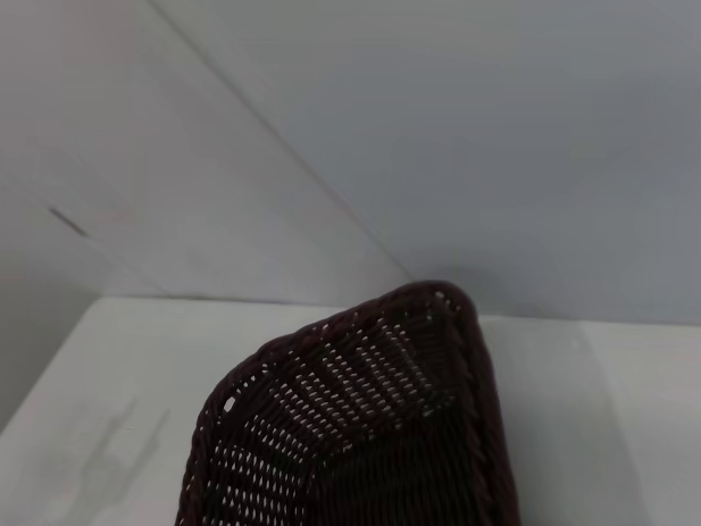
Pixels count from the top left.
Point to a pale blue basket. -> Not in this picture.
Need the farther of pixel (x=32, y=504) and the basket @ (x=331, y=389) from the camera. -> pixel (x=32, y=504)
